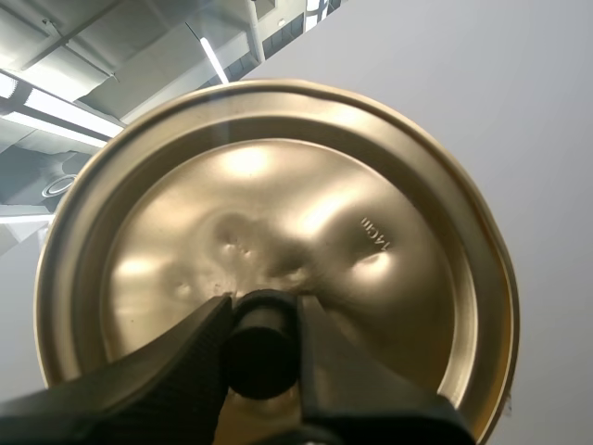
- Need the closer of point (113,111) and the lid at (278,222) to the camera. Format: JSON
- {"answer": "lid at (278,222)"}
- Compute the depth difference, point (214,63) minus point (437,27). Answer in inches. Format: JSON
- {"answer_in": 63.2}
- Point (455,29) and point (276,15): which of them is farther from the lens? Format: JSON
- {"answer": "point (276,15)"}
